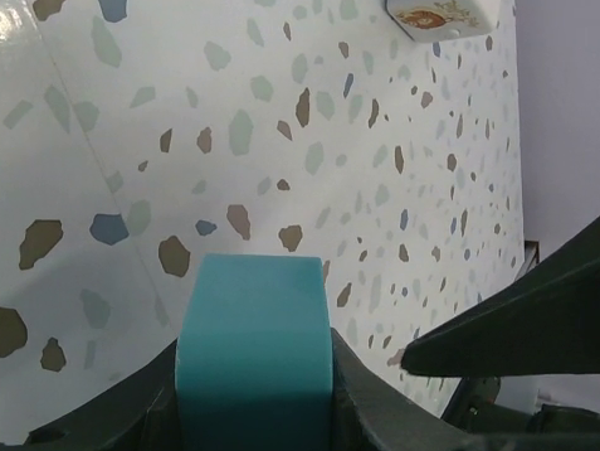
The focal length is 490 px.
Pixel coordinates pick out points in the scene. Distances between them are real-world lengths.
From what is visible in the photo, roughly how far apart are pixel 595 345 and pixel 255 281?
0.117m

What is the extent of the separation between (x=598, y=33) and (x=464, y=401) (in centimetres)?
41.0

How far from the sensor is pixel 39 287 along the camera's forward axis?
162 mm

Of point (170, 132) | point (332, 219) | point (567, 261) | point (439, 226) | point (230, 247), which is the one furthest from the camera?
point (439, 226)

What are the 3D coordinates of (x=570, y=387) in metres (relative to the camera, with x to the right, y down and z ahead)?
(0.425, 0.254, 0.760)

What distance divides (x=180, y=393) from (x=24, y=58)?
0.122 m

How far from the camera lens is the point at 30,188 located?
0.158 metres

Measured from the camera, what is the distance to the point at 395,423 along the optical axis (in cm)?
7.5

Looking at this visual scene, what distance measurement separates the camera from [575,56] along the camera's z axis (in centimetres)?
55.0

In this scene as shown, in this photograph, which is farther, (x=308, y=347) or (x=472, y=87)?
(x=472, y=87)

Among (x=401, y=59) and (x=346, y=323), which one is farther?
(x=401, y=59)

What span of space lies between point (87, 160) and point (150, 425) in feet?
0.398

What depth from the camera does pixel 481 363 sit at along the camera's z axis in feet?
0.527

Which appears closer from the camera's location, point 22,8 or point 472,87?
point 22,8

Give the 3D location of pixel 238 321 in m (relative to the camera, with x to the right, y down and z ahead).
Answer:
(-0.013, 0.020, 0.100)

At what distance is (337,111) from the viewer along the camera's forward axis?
0.953 feet

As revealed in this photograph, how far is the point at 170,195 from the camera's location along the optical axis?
20.1cm

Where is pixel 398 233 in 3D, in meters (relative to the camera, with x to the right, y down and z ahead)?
(0.072, 0.006, 0.365)

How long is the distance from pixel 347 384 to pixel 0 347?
0.121 meters

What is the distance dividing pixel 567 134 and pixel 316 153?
448mm

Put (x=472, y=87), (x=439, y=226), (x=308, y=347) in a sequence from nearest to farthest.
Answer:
1. (x=308, y=347)
2. (x=439, y=226)
3. (x=472, y=87)

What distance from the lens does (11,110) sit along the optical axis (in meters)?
0.152

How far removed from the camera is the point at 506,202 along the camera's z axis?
0.571 m
